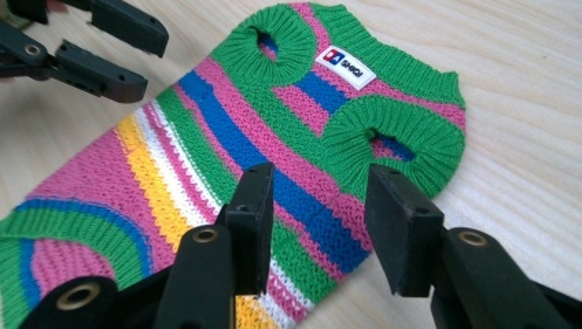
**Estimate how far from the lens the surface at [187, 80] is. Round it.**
About 20 centimetres

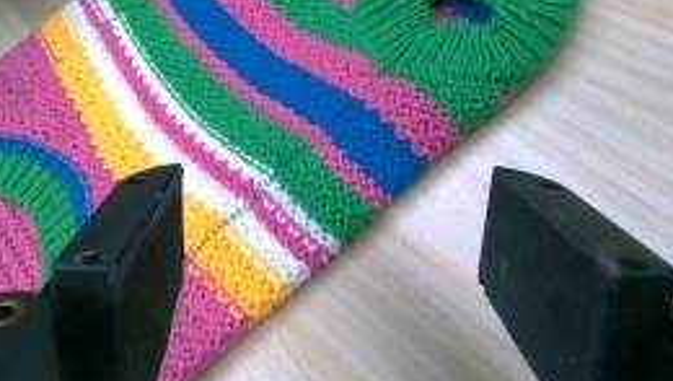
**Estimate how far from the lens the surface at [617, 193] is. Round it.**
About 15 centimetres

